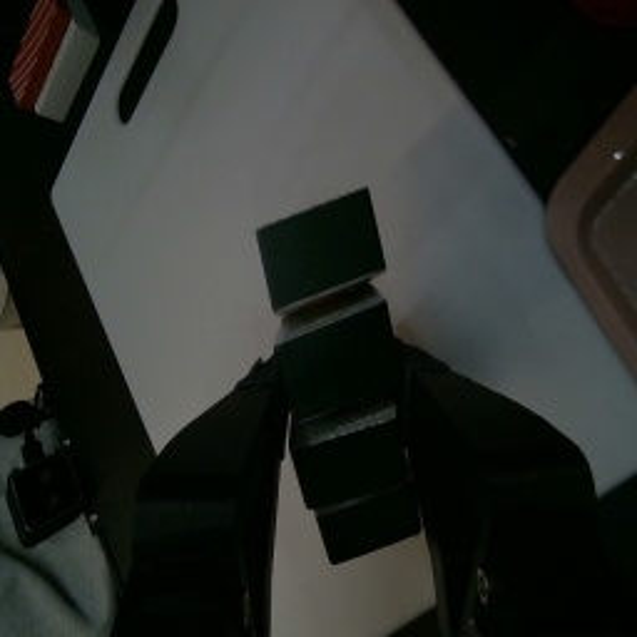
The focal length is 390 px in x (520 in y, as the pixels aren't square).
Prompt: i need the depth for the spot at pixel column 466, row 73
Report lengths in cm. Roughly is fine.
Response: 19 centimeters

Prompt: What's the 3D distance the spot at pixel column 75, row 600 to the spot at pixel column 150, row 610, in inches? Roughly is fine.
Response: 16 inches

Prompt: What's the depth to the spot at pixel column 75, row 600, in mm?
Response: 365 millimeters

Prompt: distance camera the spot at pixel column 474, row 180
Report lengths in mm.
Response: 192 millimeters

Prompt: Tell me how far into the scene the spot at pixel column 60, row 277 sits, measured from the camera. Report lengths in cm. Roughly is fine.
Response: 36 centimeters

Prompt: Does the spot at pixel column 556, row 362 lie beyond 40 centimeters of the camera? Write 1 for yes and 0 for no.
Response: 0

